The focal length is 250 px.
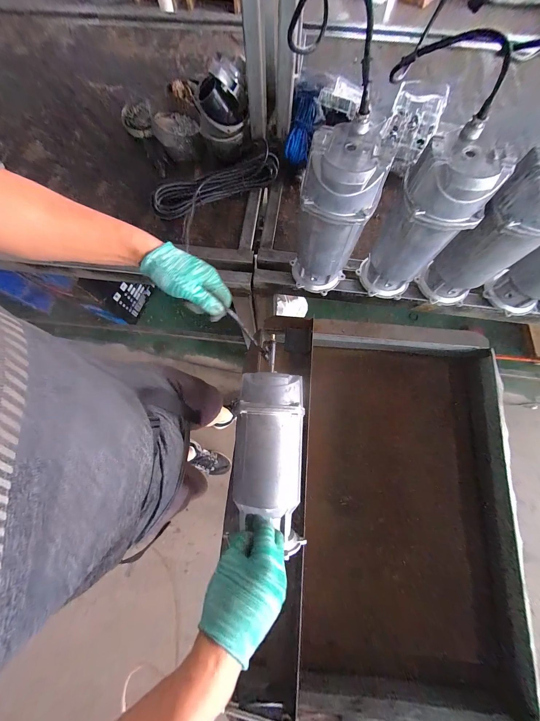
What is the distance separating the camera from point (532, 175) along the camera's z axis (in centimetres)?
36.0

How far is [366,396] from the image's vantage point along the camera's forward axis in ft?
2.599

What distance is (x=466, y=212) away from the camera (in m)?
0.390

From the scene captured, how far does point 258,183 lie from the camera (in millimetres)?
695

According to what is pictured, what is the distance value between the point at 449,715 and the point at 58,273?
1.290 meters

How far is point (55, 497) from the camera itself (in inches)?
8.58

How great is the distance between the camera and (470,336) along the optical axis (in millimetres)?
596

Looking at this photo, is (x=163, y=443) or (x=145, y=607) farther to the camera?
(x=145, y=607)

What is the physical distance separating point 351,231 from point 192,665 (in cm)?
60.5

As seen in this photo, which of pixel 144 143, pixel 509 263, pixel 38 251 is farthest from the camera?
pixel 144 143

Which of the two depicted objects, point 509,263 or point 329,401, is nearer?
point 509,263

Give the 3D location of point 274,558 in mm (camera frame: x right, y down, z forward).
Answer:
(5, 238, 299)

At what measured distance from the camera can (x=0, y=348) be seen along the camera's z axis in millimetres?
184

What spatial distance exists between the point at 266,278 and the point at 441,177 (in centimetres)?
38.9

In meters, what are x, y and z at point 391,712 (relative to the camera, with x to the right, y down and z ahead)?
(0.217, 0.628, 0.444)

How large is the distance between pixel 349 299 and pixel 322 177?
334 millimetres

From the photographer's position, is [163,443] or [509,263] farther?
[509,263]

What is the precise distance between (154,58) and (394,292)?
4.105ft

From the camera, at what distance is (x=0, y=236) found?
0.296 meters

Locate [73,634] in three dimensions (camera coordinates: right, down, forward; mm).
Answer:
(-950, 1319, 1197)

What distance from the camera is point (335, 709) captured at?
440 millimetres

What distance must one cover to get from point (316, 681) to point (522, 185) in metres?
0.946

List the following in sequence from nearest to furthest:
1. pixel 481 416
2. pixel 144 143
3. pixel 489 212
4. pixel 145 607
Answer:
pixel 489 212, pixel 481 416, pixel 144 143, pixel 145 607
